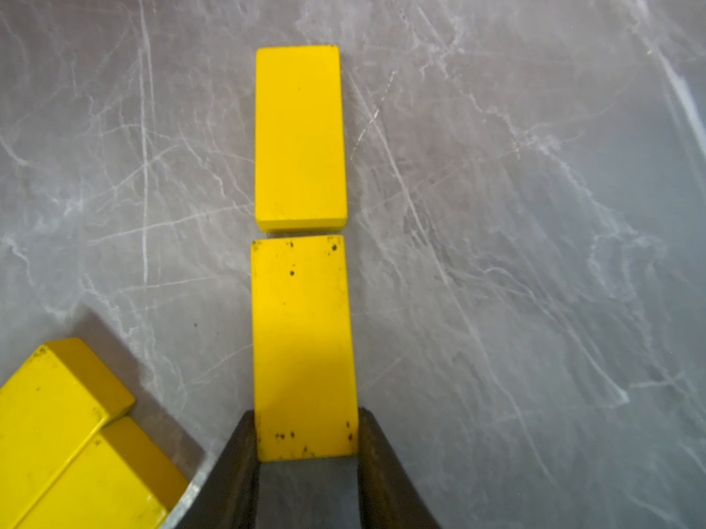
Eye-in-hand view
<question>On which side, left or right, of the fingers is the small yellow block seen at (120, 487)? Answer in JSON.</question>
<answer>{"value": "left"}</answer>
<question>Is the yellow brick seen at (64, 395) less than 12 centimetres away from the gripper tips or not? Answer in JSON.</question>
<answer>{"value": true}</answer>
